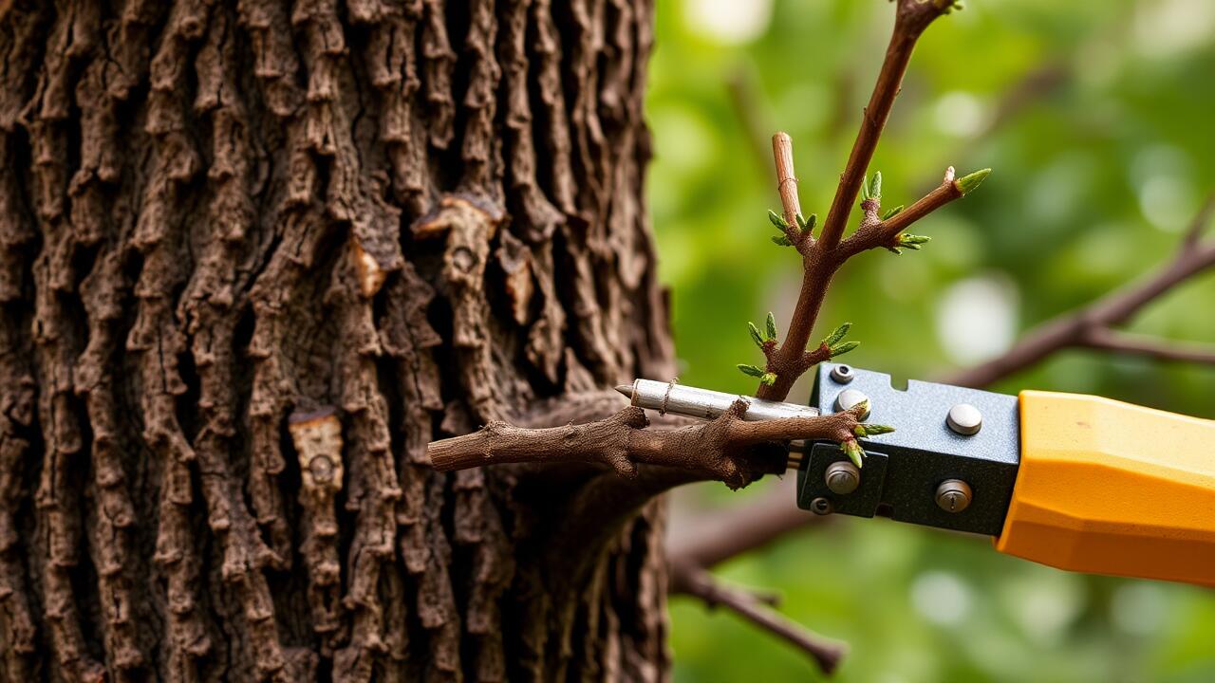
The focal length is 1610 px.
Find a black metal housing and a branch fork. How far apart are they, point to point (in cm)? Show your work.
Black metal housing: pixel (919, 453), depth ≈ 52.4 cm
Branch fork: pixel (649, 446), depth ≈ 50.7 cm
Offset in the image plane ≈ 8.8 cm
Depth offset = 52.4 − 50.7 = 1.7 cm
Straight-line distance = √(offset in the image plane² + depth offset²) = √(8.8² + 1.7²) = 9.0 cm
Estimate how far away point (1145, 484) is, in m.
0.520
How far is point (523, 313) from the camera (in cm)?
63.8
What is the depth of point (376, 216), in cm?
61.4
